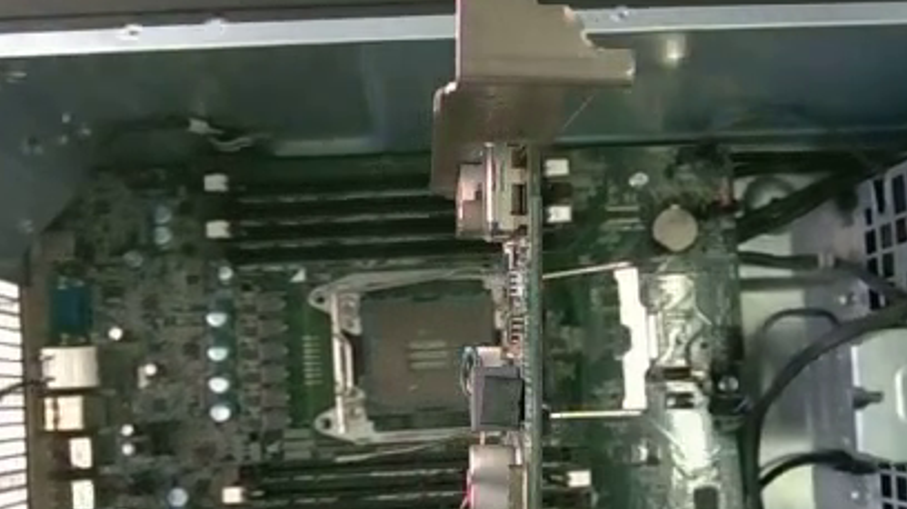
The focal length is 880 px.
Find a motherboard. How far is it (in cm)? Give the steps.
Location: (267, 327)
Edges: (44, 448), (733, 429)
Size in the image = sqrt((733 - 44)^2 + (448 - 429)^2) = 689 px
Actual size: about 30.0 cm
Distance = focal length * actual size / size in the image = 880 * 30.0 / 689 = 38.3 cm
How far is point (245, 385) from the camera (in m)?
0.39
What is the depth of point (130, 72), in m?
0.26
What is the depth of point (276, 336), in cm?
38.7
